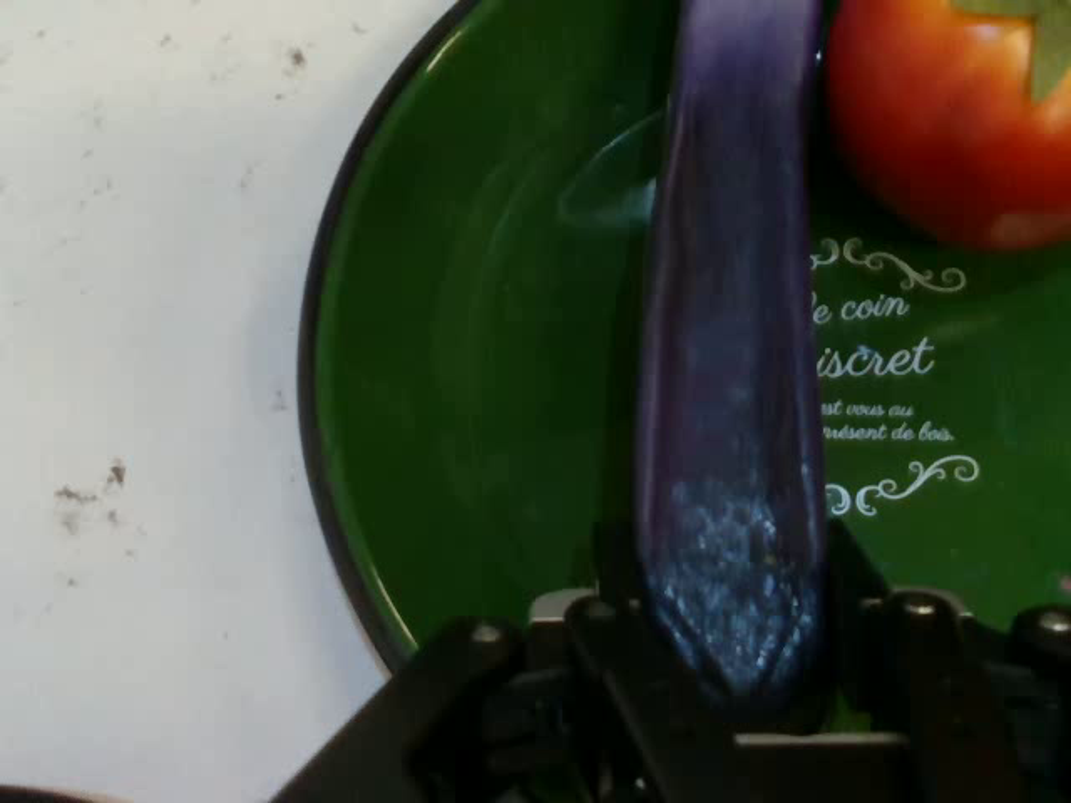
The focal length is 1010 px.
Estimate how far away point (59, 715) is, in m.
0.221
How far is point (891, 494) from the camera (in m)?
0.222
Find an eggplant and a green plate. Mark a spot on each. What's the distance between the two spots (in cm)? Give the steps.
Eggplant: pixel (732, 385), depth ≈ 18.1 cm
Green plate: pixel (486, 385), depth ≈ 23.0 cm
Difference across the image ≈ 4.6 cm
Depth difference = 23.0 − 18.1 = 4.9 cm
Total distance = √(difference across the image² + depth difference²) = √(4.6² + 4.9²) = 6.7 cm
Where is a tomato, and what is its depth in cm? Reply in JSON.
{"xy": [954, 109], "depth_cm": 18.8}
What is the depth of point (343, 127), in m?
0.257
